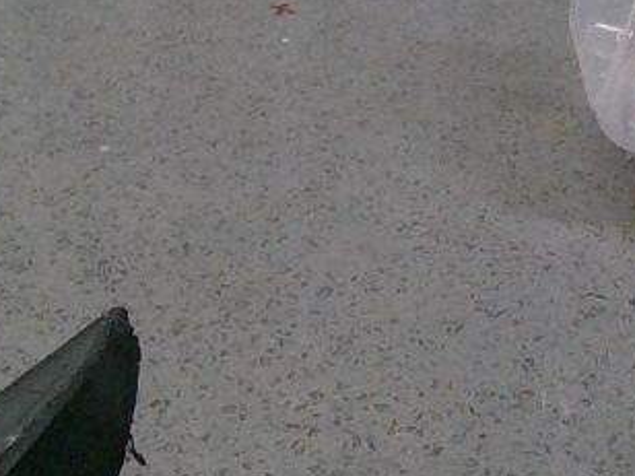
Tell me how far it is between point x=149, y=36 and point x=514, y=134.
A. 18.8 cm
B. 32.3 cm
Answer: A.
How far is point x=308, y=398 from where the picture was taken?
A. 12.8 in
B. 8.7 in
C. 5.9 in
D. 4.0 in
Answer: B.
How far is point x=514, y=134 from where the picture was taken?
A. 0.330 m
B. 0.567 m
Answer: A.
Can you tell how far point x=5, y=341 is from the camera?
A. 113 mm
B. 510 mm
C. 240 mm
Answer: C.
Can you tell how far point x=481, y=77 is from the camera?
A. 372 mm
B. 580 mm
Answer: A.
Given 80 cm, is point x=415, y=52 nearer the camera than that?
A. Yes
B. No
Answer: A.
